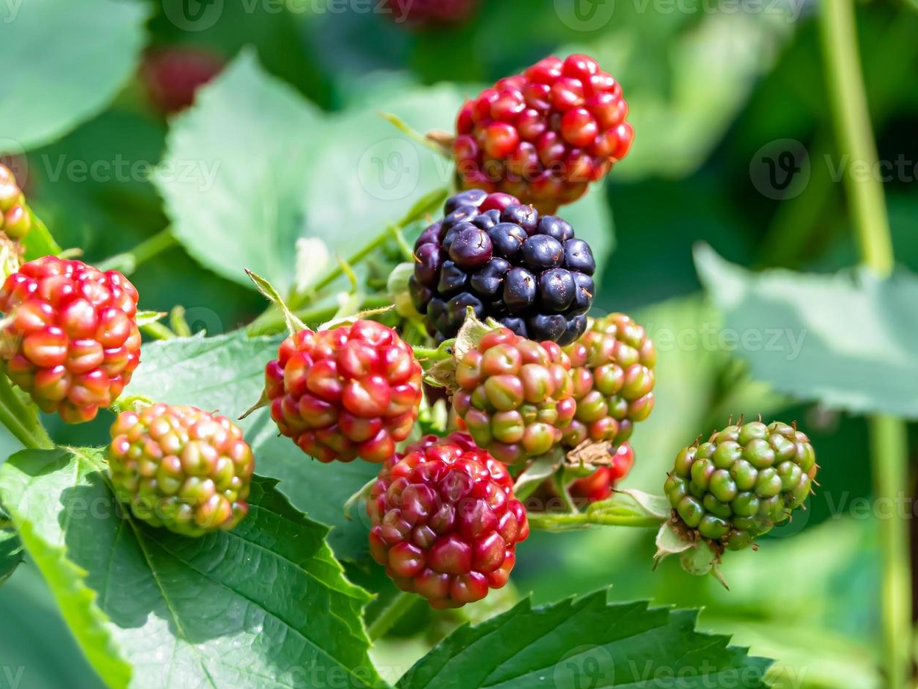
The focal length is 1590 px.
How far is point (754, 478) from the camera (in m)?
0.177
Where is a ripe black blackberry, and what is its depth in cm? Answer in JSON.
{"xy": [502, 269], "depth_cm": 18.5}
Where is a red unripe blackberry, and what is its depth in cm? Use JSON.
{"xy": [542, 133], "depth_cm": 20.1}
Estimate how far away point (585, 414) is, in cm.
18.6
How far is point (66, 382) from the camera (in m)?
0.171
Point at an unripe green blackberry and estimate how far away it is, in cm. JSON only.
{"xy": [741, 482], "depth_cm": 17.7}
